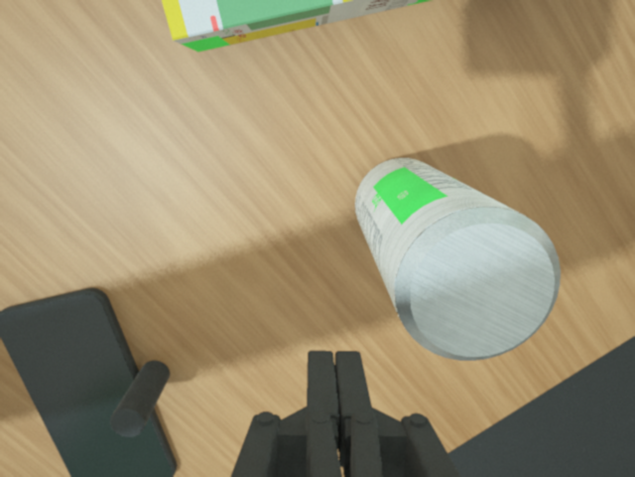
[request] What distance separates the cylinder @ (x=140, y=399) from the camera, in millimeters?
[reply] In camera coordinates, the cylinder @ (x=140, y=399) has a depth of 256 mm.
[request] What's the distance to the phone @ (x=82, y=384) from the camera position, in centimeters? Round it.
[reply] The range from the camera to the phone @ (x=82, y=384) is 29 cm.
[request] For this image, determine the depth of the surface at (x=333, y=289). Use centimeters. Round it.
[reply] In this image, the depth of the surface at (x=333, y=289) is roughly 28 cm.
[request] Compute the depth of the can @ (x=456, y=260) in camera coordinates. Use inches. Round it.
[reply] The can @ (x=456, y=260) is at a depth of 5 in.
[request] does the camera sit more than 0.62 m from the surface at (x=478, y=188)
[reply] No
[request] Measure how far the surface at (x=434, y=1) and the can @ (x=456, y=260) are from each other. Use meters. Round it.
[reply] A string stretched from the surface at (x=434, y=1) to the can @ (x=456, y=260) would measure 0.17 m.
